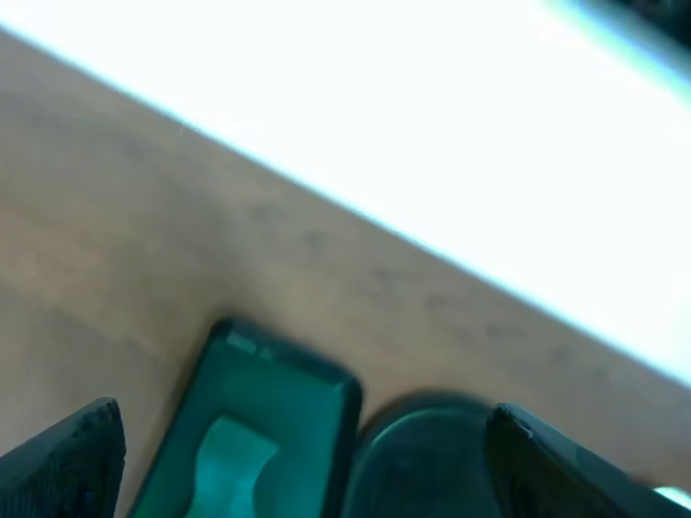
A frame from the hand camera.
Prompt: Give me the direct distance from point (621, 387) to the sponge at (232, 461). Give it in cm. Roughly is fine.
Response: Roughly 67 cm in a straight line.

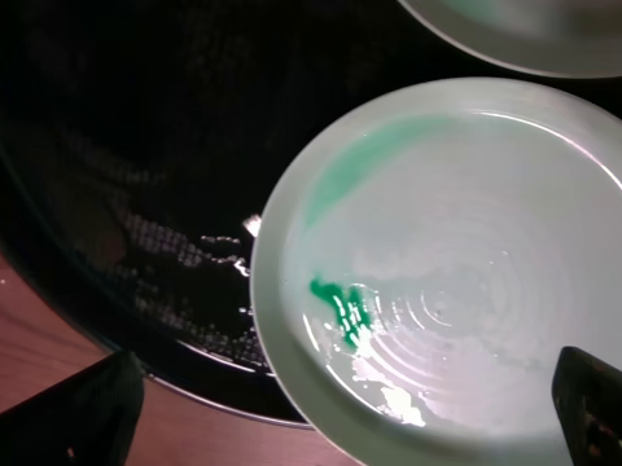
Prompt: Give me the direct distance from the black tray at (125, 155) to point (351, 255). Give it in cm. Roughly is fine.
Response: Roughly 12 cm in a straight line.

